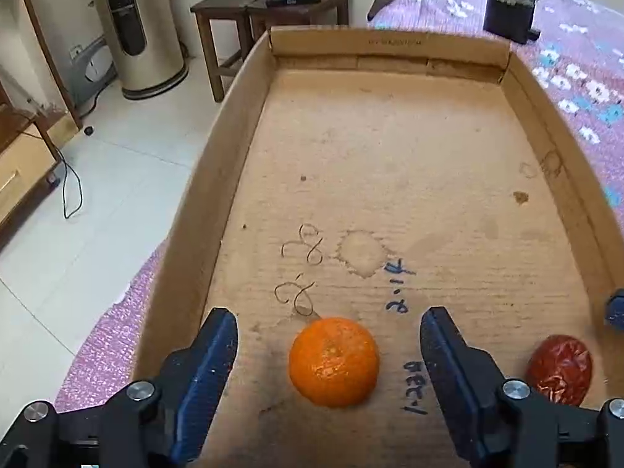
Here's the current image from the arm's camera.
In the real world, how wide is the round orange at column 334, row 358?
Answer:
3.2 cm
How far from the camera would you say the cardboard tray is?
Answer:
22.9 cm
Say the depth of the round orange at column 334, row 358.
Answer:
12.2 cm
